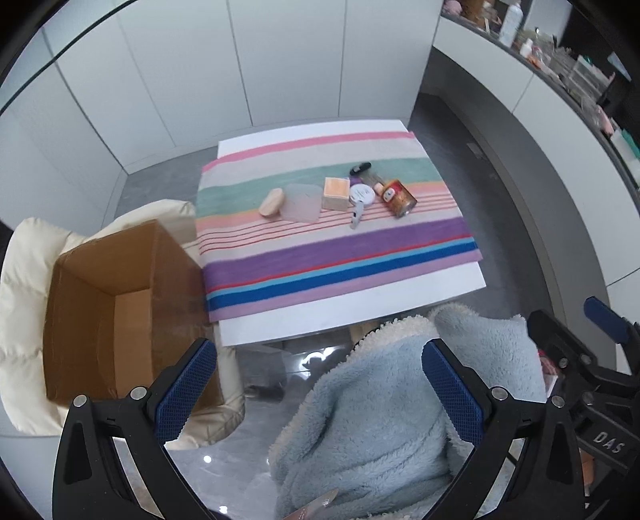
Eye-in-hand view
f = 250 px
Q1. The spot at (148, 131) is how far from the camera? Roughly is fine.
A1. 0.96 metres

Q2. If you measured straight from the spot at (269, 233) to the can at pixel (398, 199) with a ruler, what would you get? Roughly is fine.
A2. 0.27 metres

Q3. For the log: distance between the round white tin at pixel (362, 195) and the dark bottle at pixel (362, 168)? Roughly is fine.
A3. 0.07 metres

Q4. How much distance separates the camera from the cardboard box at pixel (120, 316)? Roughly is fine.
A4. 0.45 metres

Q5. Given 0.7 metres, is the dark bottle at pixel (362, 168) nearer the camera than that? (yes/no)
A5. Yes

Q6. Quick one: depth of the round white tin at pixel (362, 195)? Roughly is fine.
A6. 0.50 metres

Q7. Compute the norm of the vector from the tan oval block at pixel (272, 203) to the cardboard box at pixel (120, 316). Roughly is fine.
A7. 0.46 metres

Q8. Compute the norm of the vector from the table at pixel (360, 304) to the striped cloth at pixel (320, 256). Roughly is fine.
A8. 0.12 metres

